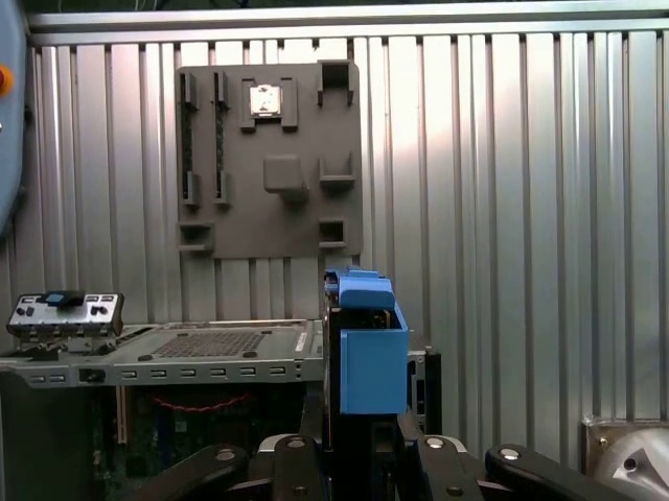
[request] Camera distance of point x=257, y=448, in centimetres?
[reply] 45.8
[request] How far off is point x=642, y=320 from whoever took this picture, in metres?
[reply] 0.480
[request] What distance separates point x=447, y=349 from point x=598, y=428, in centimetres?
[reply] 19.7
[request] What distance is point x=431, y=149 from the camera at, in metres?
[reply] 0.477
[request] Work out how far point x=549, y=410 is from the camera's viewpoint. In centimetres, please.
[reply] 48.2
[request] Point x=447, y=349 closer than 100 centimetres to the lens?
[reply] Yes
